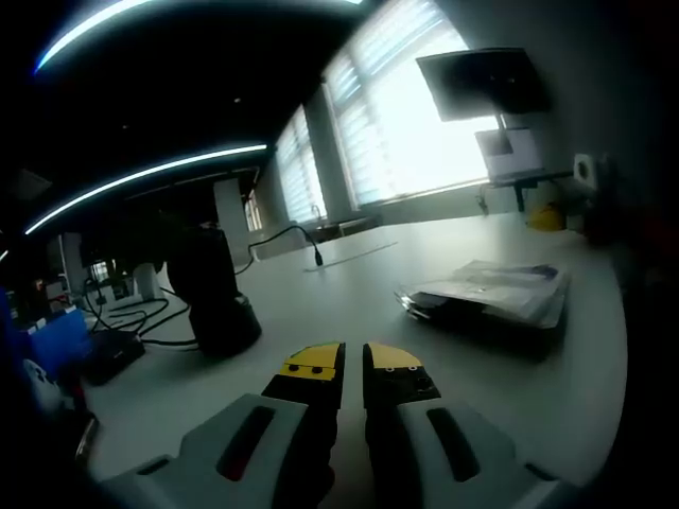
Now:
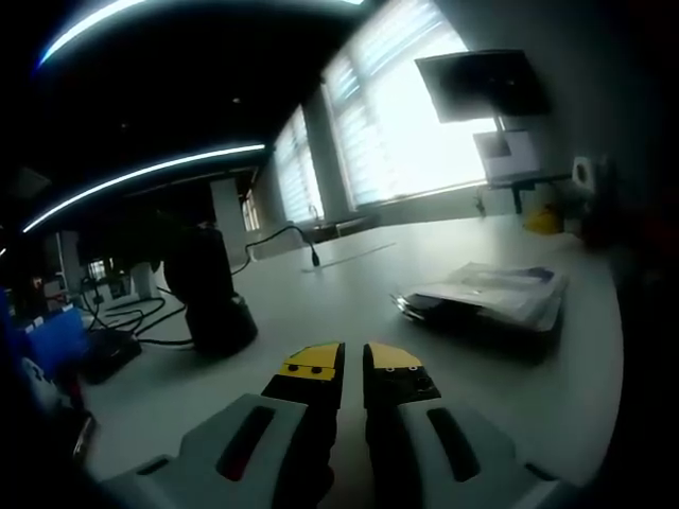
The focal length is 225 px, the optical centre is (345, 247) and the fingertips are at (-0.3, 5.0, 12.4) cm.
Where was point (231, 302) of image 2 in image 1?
[235, 302]
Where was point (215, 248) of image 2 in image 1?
[218, 249]
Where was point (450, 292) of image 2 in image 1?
[455, 290]
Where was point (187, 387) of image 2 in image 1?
[190, 387]
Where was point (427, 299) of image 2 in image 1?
[432, 297]
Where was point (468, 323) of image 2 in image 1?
[473, 321]
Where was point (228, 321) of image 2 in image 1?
[232, 321]
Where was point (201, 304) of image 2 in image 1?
[204, 305]
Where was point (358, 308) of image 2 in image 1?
[361, 307]
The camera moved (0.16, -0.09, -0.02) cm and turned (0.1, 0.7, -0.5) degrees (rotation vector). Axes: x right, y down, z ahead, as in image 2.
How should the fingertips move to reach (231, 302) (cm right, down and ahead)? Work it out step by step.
Same point in image 1: (235, 302)
Lens distortion: too large to triangulate
Depth ≈ 22.6 cm
Right of the camera ≈ -12.9 cm
Down from the camera ≈ 6.3 cm
From the fingertips = (right, down, depth) - fingertips = (-12.9, 6.3, 22.6) - (-0.3, 5.0, 12.4) = (-12.6, 1.3, 10.2) cm
Is that point where the fingertips would close? no
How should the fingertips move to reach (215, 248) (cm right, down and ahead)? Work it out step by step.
Same point in image 1: (218, 249)
Lens distortion: too large to triangulate
Depth ≈ 21.6 cm
Right of the camera ≈ -14.2 cm
Down from the camera ≈ 0.2 cm
From the fingertips = (right, down, depth) - fingertips = (-14.2, 0.2, 21.6) - (-0.3, 5.0, 12.4) = (-13.9, -4.8, 9.2) cm
Is that point where the fingertips would close? no
